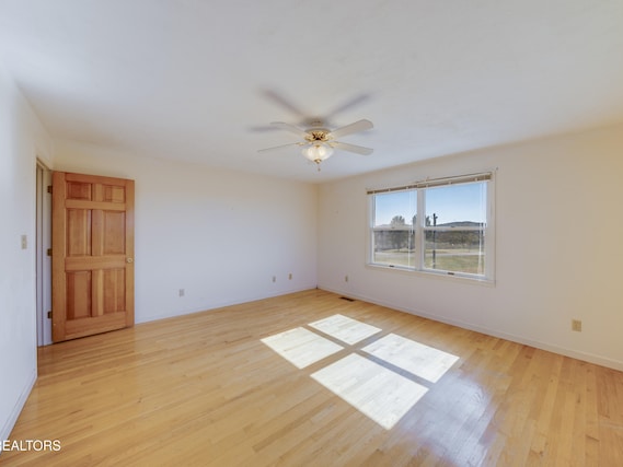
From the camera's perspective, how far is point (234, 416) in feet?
6.37

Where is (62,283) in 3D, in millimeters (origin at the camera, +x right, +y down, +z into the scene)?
(-2940, 597, 3115)

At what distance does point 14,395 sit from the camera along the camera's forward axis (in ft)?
6.20

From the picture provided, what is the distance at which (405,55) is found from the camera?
63.1 inches

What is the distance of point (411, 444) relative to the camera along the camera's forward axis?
1700 mm

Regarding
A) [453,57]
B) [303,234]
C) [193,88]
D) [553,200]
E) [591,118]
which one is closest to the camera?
[453,57]

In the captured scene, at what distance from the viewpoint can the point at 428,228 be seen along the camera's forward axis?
4.07 metres

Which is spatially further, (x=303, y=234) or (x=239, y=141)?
(x=303, y=234)

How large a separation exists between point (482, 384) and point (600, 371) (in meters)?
1.32

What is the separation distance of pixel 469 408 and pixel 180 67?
3.25 metres

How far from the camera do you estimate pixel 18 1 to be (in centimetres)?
124

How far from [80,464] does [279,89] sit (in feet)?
8.88

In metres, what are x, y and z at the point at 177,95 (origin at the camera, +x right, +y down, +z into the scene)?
(-1.06, -1.10, 2.10)

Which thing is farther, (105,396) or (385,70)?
(105,396)

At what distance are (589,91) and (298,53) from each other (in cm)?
222

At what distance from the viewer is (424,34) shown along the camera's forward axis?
144 cm

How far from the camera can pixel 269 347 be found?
3038 millimetres

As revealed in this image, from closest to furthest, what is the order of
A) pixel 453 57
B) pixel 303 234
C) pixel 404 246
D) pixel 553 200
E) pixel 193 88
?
pixel 453 57 < pixel 193 88 < pixel 553 200 < pixel 404 246 < pixel 303 234

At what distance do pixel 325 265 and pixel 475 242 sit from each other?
298 cm

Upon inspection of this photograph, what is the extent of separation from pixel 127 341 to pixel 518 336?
15.4 ft

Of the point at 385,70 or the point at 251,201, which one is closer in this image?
the point at 385,70

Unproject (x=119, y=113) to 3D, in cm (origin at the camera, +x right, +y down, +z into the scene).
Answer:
(-175, -110, 241)

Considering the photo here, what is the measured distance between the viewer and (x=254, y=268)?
498 centimetres
